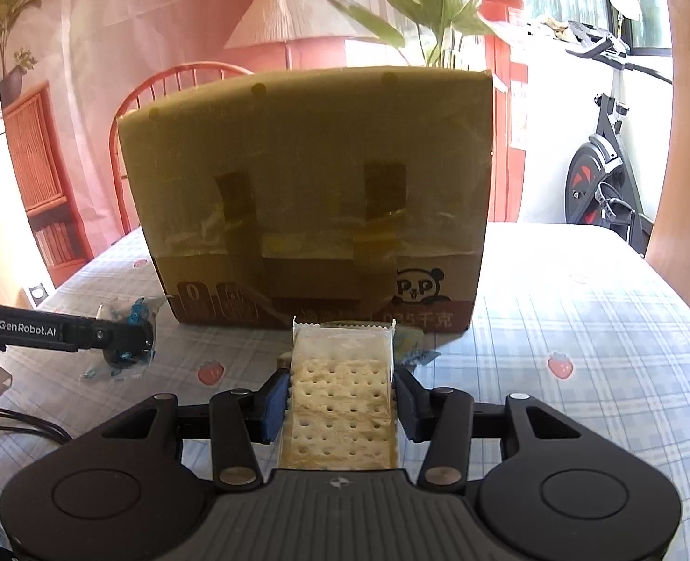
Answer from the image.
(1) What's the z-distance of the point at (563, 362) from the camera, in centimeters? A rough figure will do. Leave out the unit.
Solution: 24
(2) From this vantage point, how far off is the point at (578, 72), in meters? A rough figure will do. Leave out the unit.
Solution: 1.12
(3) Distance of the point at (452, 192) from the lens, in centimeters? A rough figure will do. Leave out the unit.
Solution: 23
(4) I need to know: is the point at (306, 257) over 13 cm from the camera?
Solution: yes
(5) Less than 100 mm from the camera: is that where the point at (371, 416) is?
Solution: no
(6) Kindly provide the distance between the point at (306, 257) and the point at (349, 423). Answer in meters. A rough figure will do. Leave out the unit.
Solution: 0.16
